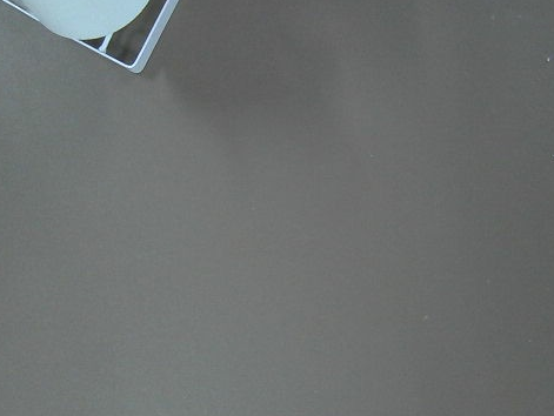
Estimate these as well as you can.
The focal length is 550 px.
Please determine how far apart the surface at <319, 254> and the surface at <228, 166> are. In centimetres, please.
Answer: 8.8 centimetres
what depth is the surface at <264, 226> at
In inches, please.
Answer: 15.1 inches
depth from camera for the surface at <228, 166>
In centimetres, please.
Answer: 38.5 centimetres
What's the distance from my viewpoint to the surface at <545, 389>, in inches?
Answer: 14.4 inches
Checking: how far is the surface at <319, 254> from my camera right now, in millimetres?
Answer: 379 millimetres
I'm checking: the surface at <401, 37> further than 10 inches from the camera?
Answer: yes
